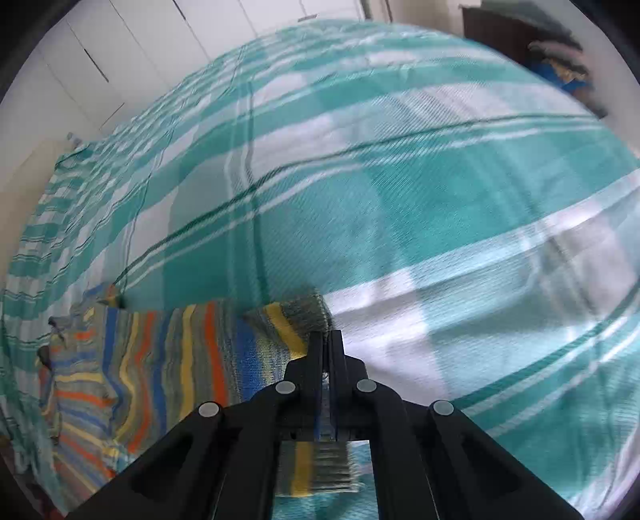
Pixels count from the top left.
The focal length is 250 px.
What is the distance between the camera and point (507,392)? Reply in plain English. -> 7.7 centimetres from the camera.
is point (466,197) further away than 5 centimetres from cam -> Yes
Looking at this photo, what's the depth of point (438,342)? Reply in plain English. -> Close to 9.5 centimetres.
